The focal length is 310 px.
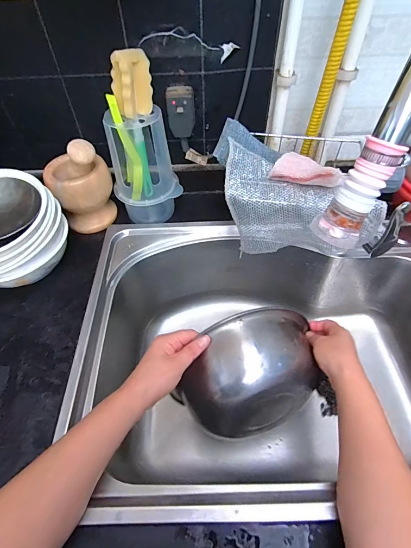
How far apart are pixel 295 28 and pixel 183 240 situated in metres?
0.349

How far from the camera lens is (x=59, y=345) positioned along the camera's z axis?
436 millimetres

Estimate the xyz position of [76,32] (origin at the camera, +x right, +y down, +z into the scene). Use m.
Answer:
(-0.184, -0.344, 0.429)

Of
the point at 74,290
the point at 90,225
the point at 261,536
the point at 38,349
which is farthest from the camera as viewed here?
the point at 90,225

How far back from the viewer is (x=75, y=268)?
1.719 ft

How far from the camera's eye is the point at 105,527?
1.029 ft

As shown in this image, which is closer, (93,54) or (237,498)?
(237,498)

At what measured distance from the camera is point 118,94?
16.69 inches

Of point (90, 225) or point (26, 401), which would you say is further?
point (90, 225)

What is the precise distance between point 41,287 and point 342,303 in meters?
0.549

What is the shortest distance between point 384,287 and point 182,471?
1.495 feet

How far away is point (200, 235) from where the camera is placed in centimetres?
57.3

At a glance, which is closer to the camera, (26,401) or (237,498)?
(237,498)

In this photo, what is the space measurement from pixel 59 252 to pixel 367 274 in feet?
1.720

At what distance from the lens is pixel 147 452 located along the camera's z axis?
48.6 cm

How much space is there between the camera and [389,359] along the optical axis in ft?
1.859

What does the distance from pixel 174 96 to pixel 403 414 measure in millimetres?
611

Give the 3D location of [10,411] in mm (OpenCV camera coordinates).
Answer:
(-239, 166, 388)

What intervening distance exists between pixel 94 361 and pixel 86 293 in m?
0.108

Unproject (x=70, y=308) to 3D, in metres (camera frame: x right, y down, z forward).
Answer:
(-0.202, 0.049, 0.471)

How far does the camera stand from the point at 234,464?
1.694ft

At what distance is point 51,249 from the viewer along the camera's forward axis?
454mm

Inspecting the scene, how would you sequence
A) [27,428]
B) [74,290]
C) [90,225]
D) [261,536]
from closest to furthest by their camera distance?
1. [261,536]
2. [27,428]
3. [74,290]
4. [90,225]
